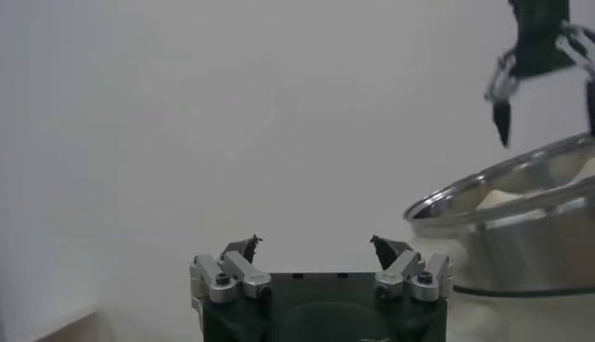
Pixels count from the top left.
depth diff the spot at pixel (132, 83) - the steamer at (530, 251) = 38 cm
Euclidean distance the spot at pixel (345, 51) to the steamer at (530, 251) = 46 cm
the spot at pixel (345, 51) range from camera = 57 cm
measured distance the spot at pixel (132, 83) to the spot at pixel (295, 15) = 35 cm
the spot at pixel (118, 192) depth from viewpoint = 61 cm
the spot at pixel (289, 63)–the spot at pixel (66, 88) distance = 46 cm
distance camera to the spot at pixel (295, 15) = 58 cm
Euclidean the spot at pixel (118, 192)–the spot at pixel (353, 59) = 53 cm
